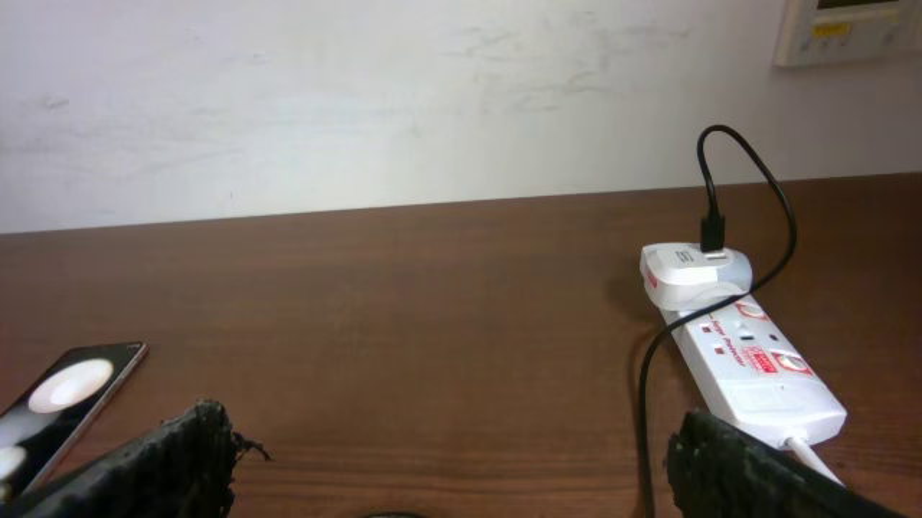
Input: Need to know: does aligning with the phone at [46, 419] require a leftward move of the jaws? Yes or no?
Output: Yes
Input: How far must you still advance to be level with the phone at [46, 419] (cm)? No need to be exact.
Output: Along the tool axis, the phone at [46, 419] sits beyond the tool tip by 18 centimeters.
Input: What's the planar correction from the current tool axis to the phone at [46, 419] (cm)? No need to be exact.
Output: The sideways and vertical offset from the gripper's axis to the phone at [46, 419] is 30 centimeters left and 18 centimeters down.
